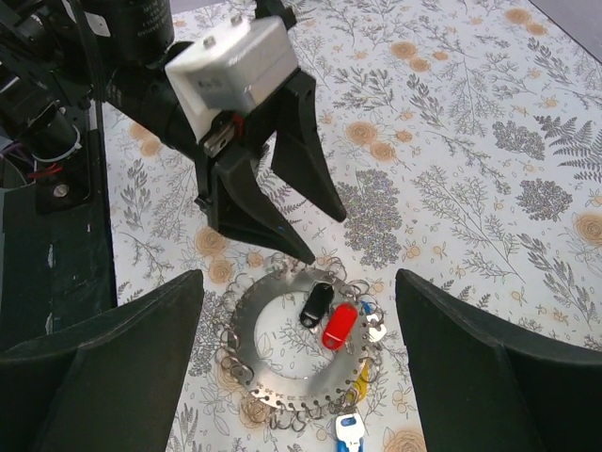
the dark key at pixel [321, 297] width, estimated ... 0.022 m
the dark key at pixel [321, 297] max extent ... 0.048 m
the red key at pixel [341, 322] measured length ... 0.047 m
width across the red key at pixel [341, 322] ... 0.022 m
